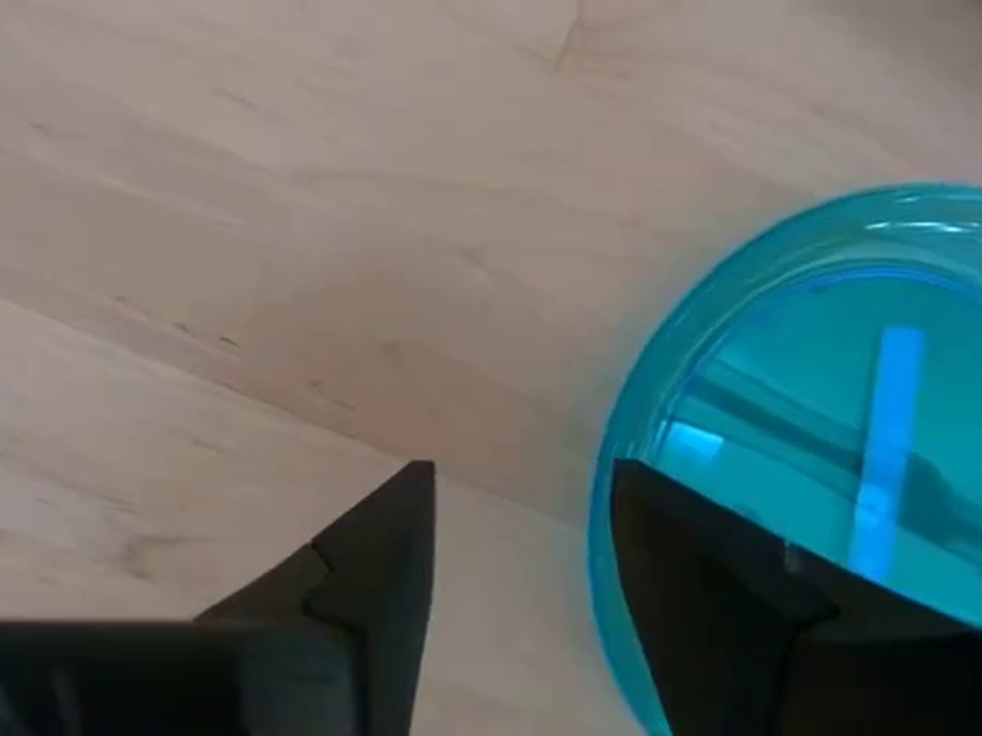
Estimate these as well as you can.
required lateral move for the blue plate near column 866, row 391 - Right.
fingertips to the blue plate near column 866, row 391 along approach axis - 6.0 centimeters.
